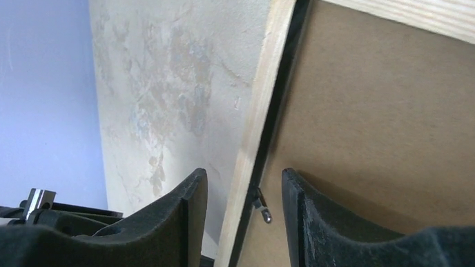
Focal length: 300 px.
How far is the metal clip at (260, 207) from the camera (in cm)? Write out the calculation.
True size ≈ 2.1 cm
Opposite edges: (254, 191), (267, 223)
Size in pixels = √((267 - 254)² + (223 - 191)²) = 35 px
Depth = focal length × true size / size in pixels = 300 × 2.1 / 35 = 18.0 cm
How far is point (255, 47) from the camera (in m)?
0.172
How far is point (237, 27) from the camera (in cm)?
18.3
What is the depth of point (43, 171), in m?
0.575
